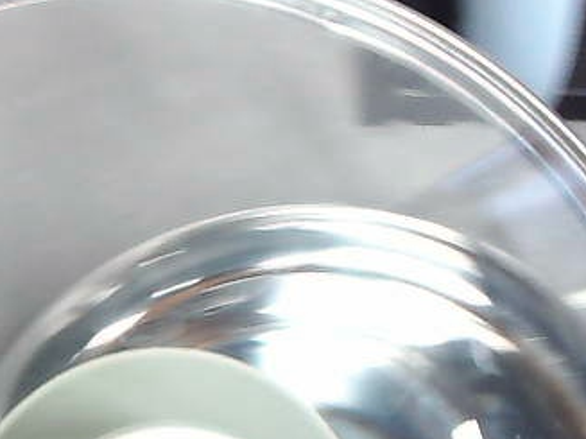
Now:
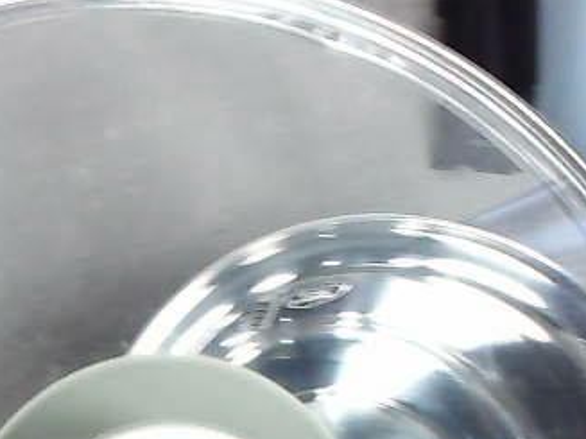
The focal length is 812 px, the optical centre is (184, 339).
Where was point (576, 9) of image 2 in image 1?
out of view
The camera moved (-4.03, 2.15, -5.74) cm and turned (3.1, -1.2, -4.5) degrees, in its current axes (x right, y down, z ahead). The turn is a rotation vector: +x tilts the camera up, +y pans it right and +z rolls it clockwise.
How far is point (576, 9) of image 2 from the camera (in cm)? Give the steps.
In image 1: out of view, so can't triangulate
Estimated depth ≈ 35.9 cm
